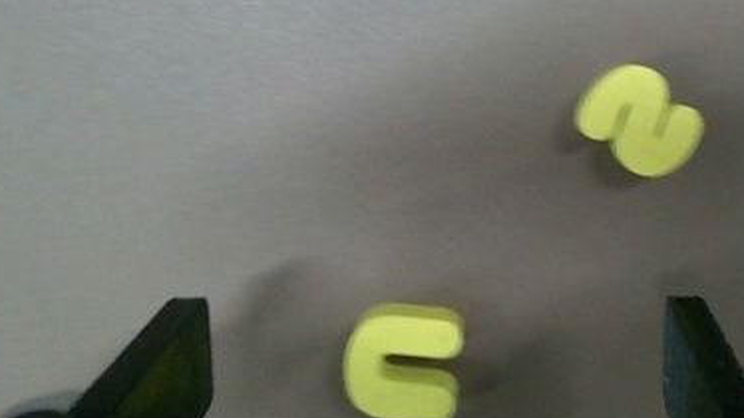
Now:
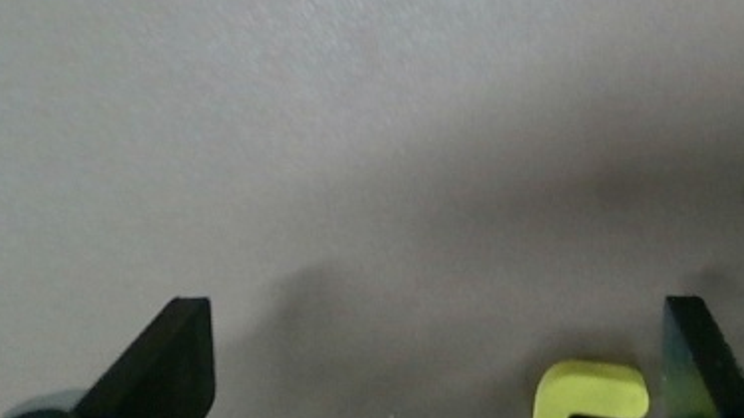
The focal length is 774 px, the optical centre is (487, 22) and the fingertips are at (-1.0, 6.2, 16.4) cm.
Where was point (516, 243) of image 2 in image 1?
[334, 190]
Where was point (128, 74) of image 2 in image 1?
out of view
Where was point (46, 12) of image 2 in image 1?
out of view
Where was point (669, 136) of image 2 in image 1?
[482, 79]
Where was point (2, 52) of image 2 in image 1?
out of view
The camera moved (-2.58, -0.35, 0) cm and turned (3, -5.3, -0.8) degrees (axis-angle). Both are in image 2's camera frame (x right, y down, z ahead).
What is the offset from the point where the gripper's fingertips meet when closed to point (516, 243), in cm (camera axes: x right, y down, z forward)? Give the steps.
Match in image 1: (334, 190)
Lens distortion: small
Without the rotation = (334, 190) rotated by (-3, 5.3, 0.8) degrees = (403, 229)
Parallax in x = 403 - 516 = -113 px
Pixels from centre = 403 - 487 = -84 px
Depth = (focal length * move right - pixels from centre * move ahead) / parallax = (774 * (-2.58) - (-84) * 0) / (-113) = (-1996.92 - 0) / (-113) = -1996.92 / (-113) = 17.7 cm
Right of the camera = (x - centre x) * depth / focal length = (516 - 487) * 17.7 / 774 = 0.7 cm
Down from the camera = (y - centre y) * depth / focal length = (243 - 22) * 17.7 / 774 = 5.1 cm
From the fingertips = (right, down, depth) - fingertips = (0.7, 5.1, 17.7) - (-1.0, 6.2, 16.4) = (1.7, -1.1, 1.3) cm
Is that point where the fingertips would close? maybe
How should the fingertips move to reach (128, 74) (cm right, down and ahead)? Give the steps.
Match in image 1: out of view, so can't triangulate
Estimated depth ≈ 18.2 cm
Right of the camera = (x - centre x) * depth / focal length = (128 - 487) * 18.2 / 774 = -8.4 cm
Down from the camera = (y - centre y) * depth / focal length = (74 - 22) * 18.2 / 774 = 1.2 cm
From the fingertips = (right, down, depth) - fingertips = (-8.4, 1.2, 18.2) - (-1.0, 6.2, 16.4) = (-7.4, -5.0, 1.8) cm
Is that point where the fingertips would close? no
